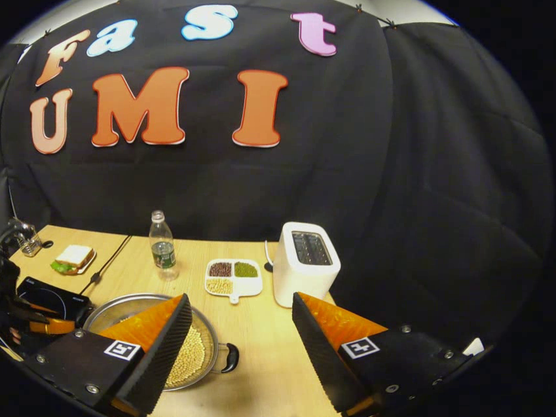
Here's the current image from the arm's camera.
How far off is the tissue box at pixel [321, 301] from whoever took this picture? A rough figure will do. I can't answer that: there isn't a tissue box in the photo.
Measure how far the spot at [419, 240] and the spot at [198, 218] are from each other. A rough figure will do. The segment joining the spot at [419, 240] and the spot at [198, 218] has a length of 79 centimetres.
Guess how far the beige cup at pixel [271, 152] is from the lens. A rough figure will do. I don't see the beige cup anywhere in the frame.
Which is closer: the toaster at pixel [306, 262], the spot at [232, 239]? Of the toaster at pixel [306, 262] and the spot at [232, 239], nearest the camera position is the toaster at pixel [306, 262].
